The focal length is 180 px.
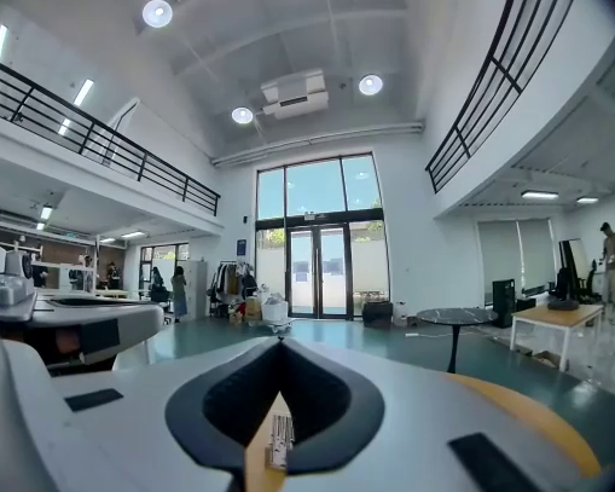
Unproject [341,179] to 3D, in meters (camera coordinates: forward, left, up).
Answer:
(4.568, -0.896, 1.712)

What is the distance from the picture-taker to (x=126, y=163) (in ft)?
7.366

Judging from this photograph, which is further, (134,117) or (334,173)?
(334,173)

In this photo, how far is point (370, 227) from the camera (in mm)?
4281

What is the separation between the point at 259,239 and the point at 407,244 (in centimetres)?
364.1

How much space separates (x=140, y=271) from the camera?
5.208 metres

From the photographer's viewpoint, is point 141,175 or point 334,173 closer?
point 141,175

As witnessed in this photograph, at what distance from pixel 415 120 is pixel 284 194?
385.9cm

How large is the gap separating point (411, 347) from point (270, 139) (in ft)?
18.429

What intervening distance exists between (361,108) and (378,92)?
620mm

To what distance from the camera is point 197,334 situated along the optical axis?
2.830 m

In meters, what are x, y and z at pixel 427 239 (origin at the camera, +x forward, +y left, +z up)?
(3.755, -2.666, 0.134)

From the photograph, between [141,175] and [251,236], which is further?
[251,236]

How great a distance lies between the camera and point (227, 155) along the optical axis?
4809 millimetres

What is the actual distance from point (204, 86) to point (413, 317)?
277.02 inches

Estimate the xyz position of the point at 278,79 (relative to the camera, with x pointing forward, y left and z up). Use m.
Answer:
(2.924, 0.486, 3.426)

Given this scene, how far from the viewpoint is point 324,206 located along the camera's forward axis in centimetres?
455.0

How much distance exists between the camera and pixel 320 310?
13.864 ft

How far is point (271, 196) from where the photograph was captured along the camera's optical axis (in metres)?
4.870

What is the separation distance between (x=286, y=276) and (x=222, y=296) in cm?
169.1

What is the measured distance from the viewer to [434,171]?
364.8 centimetres
